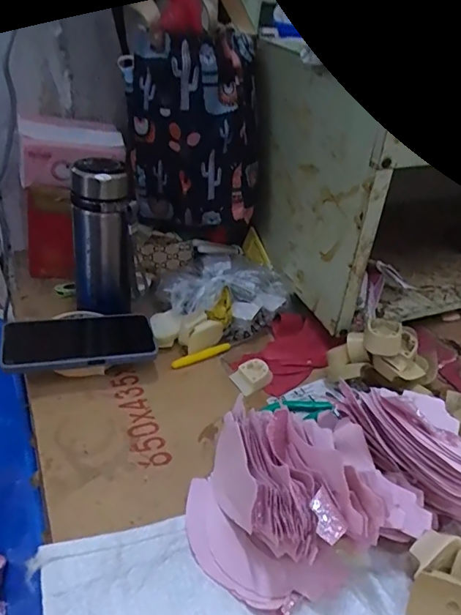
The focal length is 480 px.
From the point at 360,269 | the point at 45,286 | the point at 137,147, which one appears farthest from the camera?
the point at 45,286

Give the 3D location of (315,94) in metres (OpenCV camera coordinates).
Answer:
(0.092, -0.233, 0.526)

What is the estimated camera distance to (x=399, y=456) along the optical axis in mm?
413

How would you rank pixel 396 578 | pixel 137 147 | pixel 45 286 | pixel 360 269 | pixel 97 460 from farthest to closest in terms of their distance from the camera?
pixel 45 286 > pixel 137 147 > pixel 360 269 > pixel 97 460 > pixel 396 578

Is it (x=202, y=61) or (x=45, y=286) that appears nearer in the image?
(x=202, y=61)

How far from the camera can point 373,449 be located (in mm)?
426

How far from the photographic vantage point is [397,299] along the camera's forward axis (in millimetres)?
636

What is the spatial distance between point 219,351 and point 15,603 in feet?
1.111

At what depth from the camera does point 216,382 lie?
0.554 metres

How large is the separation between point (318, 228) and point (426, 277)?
20.7 cm

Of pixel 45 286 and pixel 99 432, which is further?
pixel 45 286

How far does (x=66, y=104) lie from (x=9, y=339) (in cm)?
33.3

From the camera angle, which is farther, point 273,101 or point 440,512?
point 273,101

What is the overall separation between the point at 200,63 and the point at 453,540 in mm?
527

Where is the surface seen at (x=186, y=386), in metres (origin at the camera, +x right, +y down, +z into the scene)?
(-0.050, 0.090, 0.548)

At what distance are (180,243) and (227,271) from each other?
87mm

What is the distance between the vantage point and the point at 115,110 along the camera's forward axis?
711mm

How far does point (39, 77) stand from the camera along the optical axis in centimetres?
62.3

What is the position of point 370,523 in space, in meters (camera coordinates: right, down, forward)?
(0.105, 0.161, 0.359)

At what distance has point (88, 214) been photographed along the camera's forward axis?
0.547 metres

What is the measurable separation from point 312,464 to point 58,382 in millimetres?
287

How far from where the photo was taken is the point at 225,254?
0.678 m

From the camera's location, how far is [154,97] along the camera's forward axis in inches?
21.85
